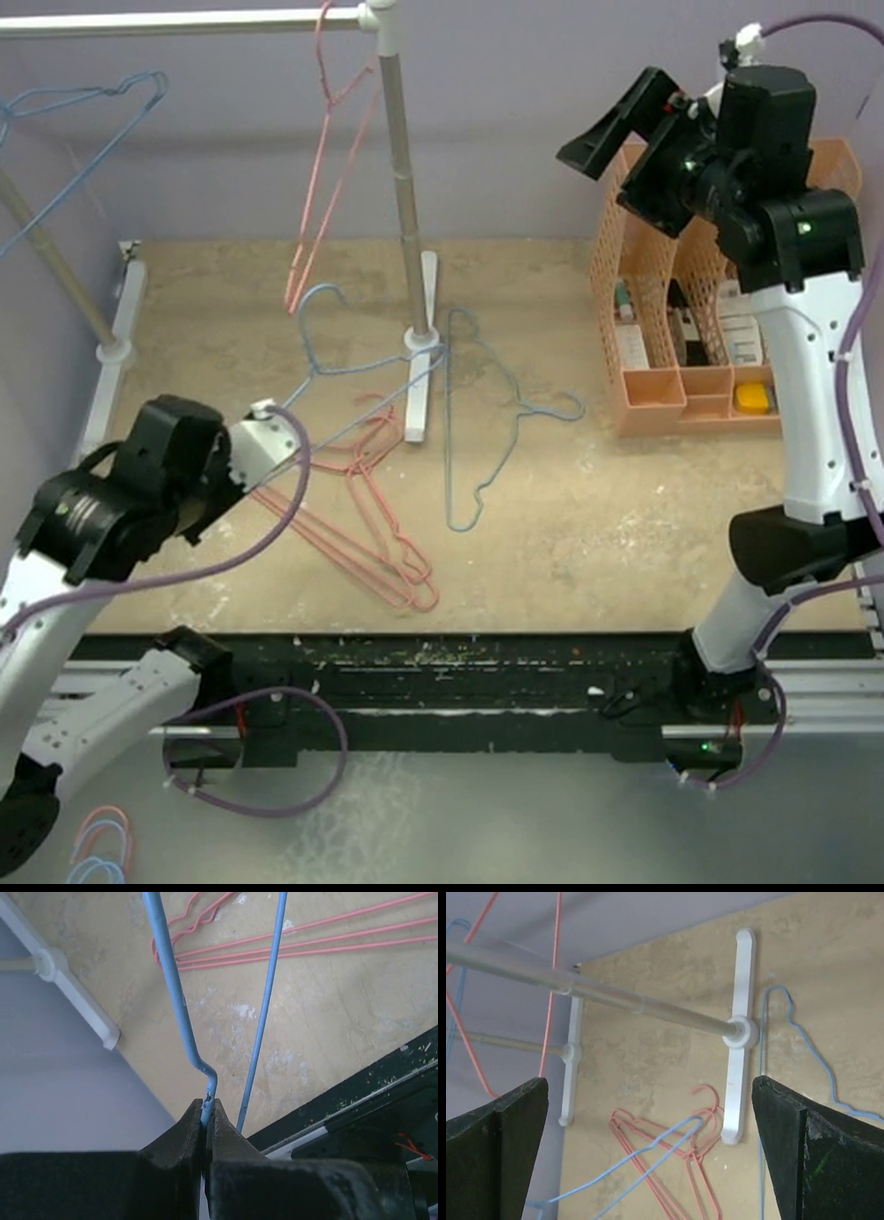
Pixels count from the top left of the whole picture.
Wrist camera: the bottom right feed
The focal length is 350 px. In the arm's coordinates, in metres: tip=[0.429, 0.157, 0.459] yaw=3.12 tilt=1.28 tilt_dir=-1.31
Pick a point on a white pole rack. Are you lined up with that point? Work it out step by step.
White pole rack: pixel (584, 993)
Where the gripper would land if it went straight down: (869, 1123)
Error right in the picture ≈ -0.174 m
Error up in the picture ≈ 0.126 m
Picture right, in the arm's axes = (cos(yaw), sin(yaw)) = (cos(3.12), sin(3.12)) = (-1.000, 0.022)
Picture up, in the arm's axes = (-sin(yaw), cos(yaw)) = (-0.022, -1.000)
Move = error right × picture right + error up × picture up = -0.174 × (-1.000, 0.022) + 0.126 × (-0.022, -1.000) = (0.171, -0.130) m
Goal = tip + move = (0.429, 0.157) + (0.171, -0.130) = (0.600, 0.027) m
Distance to move = √(0.171² + (-0.130)²) = 0.215 m
Lined up (within 0.02 m)? 0.215 ≥ 0.02, so no
